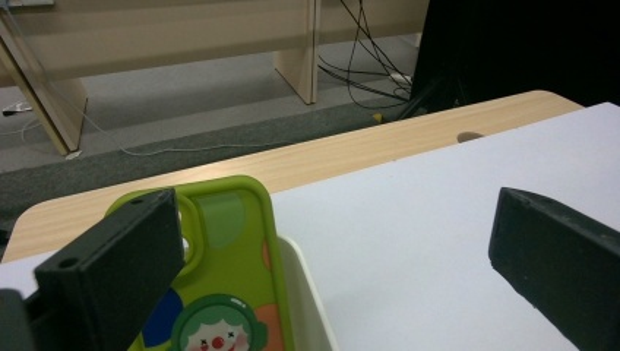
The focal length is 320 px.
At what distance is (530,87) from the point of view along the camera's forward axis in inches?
44.76

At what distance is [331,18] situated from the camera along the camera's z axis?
1483mm

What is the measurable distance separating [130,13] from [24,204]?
823 millimetres

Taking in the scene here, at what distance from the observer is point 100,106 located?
171.4 cm

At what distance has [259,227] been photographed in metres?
0.157

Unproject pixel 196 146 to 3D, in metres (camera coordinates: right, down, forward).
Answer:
(-0.521, -0.133, 1.458)

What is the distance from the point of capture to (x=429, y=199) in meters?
0.336

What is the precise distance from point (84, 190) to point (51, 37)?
572 mm

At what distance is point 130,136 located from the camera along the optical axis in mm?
1511

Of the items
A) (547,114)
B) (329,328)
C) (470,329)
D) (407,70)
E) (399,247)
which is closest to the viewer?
(329,328)

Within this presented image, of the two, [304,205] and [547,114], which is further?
[547,114]

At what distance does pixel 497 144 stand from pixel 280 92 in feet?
5.142

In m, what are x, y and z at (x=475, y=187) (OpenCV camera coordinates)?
(0.186, 0.014, 0.354)

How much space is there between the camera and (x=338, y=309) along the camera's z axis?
9.52 inches

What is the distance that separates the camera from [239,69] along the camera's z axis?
2090 mm

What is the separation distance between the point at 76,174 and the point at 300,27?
1.168 metres

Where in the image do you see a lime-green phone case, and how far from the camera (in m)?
(239,263), 0.156 m

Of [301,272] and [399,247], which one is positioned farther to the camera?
[399,247]
